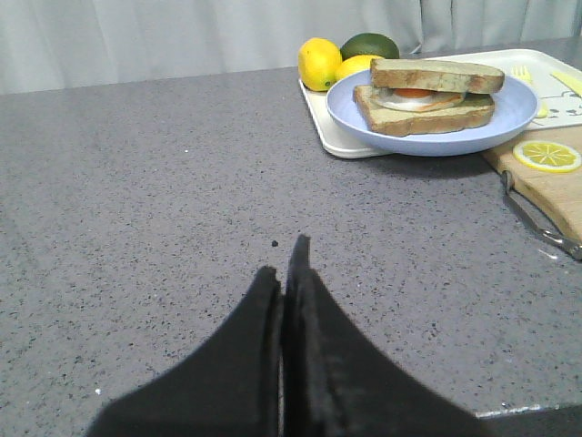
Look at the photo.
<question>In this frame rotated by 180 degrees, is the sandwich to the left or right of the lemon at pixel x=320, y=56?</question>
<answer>left</answer>
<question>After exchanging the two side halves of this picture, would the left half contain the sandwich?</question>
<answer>yes</answer>
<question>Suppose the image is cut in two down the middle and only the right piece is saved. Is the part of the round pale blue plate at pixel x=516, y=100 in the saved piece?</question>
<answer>yes</answer>
